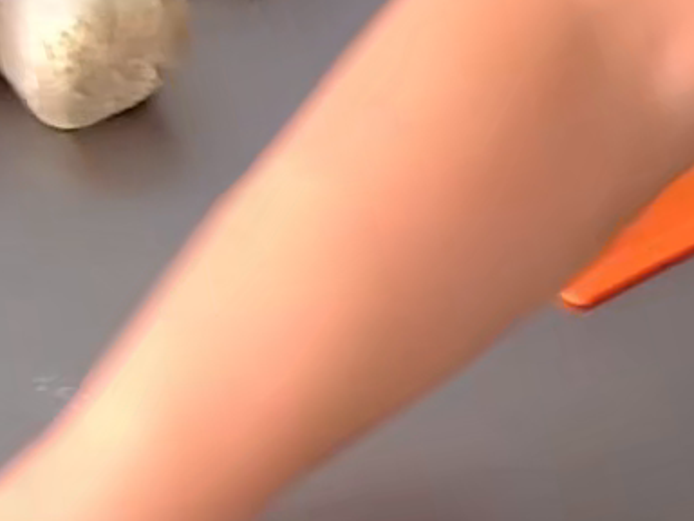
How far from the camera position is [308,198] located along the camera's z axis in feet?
1.039

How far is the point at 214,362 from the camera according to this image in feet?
1.080

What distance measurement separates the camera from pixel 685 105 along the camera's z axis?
0.305 meters

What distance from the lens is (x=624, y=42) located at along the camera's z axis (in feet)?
0.963

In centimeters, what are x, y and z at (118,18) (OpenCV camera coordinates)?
(-10.1, -10.7, 51.4)

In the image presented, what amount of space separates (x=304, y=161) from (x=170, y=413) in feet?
0.266

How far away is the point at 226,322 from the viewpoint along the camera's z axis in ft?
1.072

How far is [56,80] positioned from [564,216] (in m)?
0.281

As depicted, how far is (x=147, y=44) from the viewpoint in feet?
1.701

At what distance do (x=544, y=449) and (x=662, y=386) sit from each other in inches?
2.71

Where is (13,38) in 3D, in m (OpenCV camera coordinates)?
(-0.153, -0.101, 0.529)

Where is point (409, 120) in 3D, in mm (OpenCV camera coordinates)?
(16, -36, 306)

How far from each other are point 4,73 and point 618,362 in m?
0.342

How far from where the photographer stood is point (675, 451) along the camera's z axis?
0.621 meters

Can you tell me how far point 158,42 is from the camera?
520 millimetres

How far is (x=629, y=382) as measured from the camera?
620 mm

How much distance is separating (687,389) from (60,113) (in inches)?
13.66
